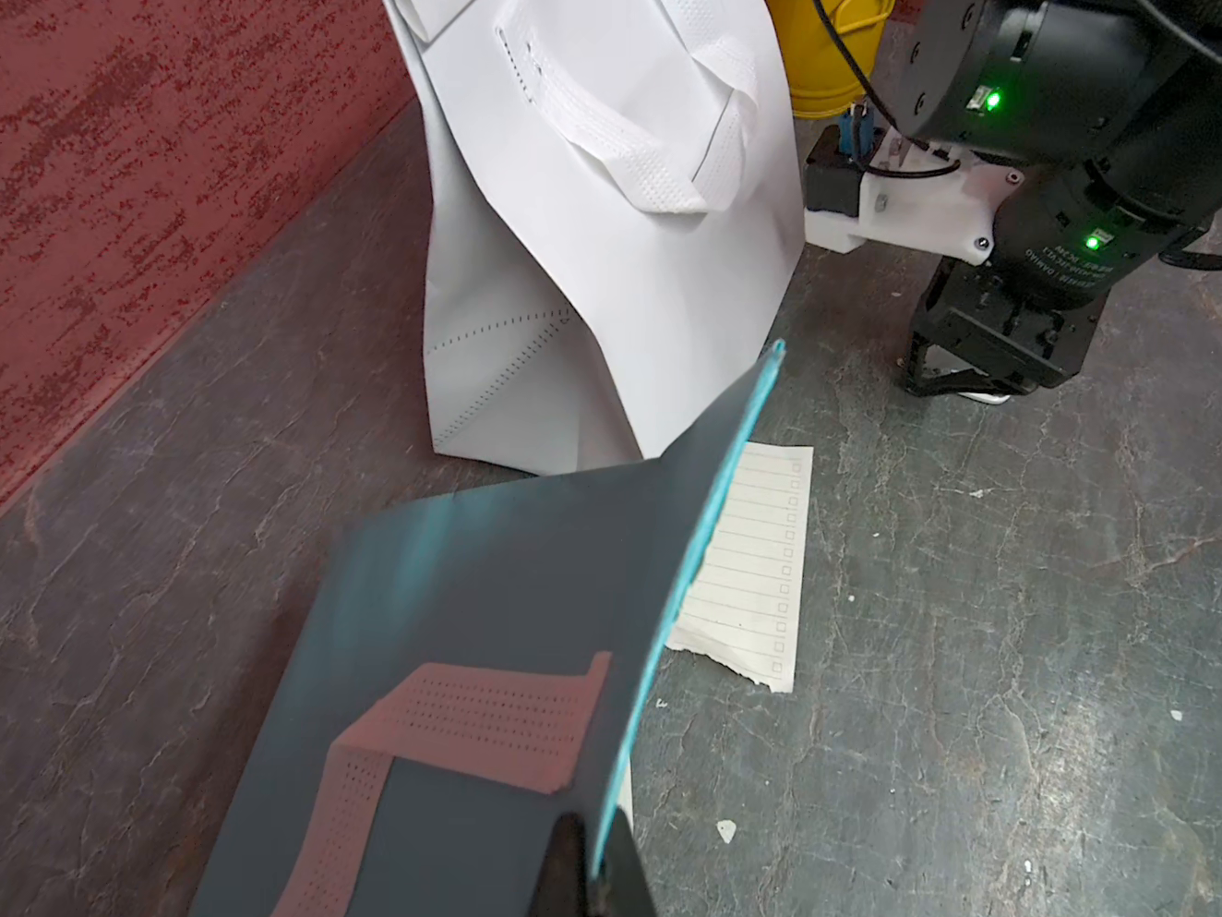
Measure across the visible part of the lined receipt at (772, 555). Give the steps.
True span ≈ 12.6 cm
Edges: (728, 667), (811, 458)
Span in pixels = √((811 - 728)² + (667 - 458)²) = 225 px
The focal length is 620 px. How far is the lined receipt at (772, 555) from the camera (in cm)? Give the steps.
Depth = focal length × true span / span in pixels = 620 × 12.6 / 225 = 34.7 cm
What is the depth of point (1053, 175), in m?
0.23
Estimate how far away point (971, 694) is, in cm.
30.3
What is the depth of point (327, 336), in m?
0.44
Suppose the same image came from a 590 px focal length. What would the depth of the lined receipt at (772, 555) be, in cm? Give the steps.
Depth = focal length × true span / span in pixels = 590 × 12.6 / 225 = 33.0 cm
